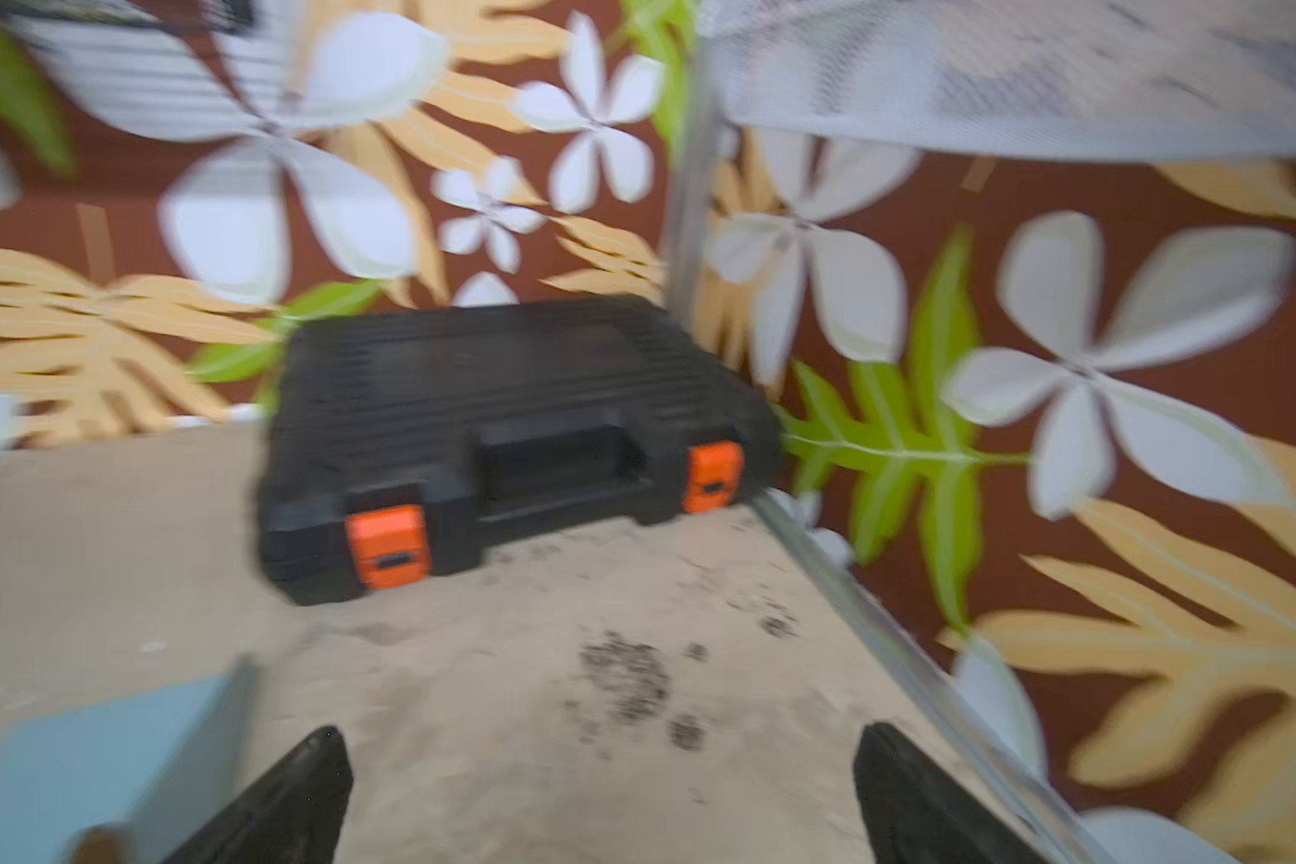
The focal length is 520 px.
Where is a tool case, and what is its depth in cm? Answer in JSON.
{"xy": [504, 416], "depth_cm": 36.8}
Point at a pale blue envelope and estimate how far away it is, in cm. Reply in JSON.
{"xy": [63, 766], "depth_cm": 24.8}
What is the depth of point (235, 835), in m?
0.069
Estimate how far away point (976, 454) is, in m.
0.329
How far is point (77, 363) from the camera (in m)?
0.439
